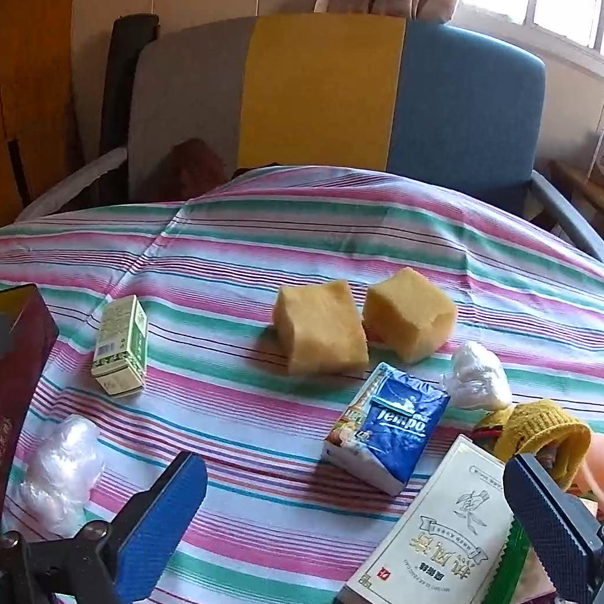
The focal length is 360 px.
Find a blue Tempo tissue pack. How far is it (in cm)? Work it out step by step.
Location: (386, 428)
Endpoints: (348, 406), (425, 446)
Size in the image = √((425 − 348)² + (446 − 406)²) = 87 px
Actual size ≈ 5.1 cm
Distance = focal length × actual size / size in the image = 360 × 5.1 / 87 = 21.1 cm
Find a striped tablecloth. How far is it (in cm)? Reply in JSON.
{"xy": [265, 246], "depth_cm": 36.0}
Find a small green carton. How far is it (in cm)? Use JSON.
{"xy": [121, 346], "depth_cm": 20.0}
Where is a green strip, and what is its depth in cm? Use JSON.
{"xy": [508, 568], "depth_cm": 11.4}
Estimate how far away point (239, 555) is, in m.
0.159
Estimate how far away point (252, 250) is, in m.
0.351
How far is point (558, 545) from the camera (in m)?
0.069
